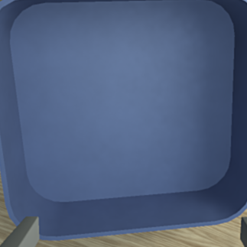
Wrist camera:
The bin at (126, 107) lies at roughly 44.2 cm from the camera.
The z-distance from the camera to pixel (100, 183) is 47.2 cm.
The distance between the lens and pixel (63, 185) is 47.0 cm.
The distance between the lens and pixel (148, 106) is 44.3 cm.
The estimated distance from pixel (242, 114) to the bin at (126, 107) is 15.3 cm.
